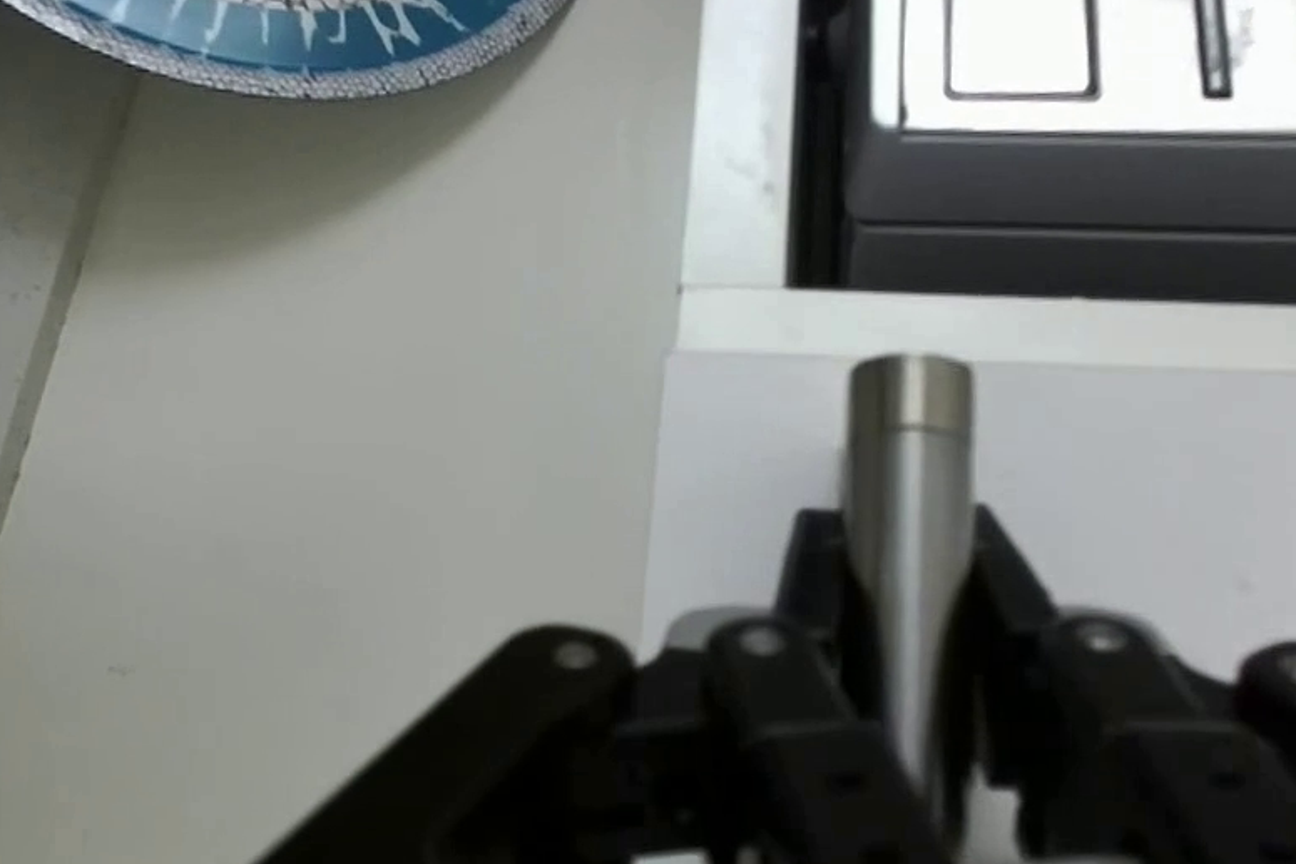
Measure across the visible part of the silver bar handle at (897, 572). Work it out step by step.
True size ≈ 1.3 cm
Opposite edges: (857, 572), (965, 572)
Size in the image = 965 - 857 = 108 px
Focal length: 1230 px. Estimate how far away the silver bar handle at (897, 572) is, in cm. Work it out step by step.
Distance from the camera = focal length × true size / size in the image = 1230 × 1.3 / 108 = 14.8 cm
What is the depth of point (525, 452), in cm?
61.0
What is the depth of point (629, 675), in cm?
11.7
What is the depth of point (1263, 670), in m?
0.118
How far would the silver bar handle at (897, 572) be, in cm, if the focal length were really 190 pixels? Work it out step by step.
Distance from the camera = focal length × true size / size in the image = 190 × 1.3 / 108 = 2.3 cm
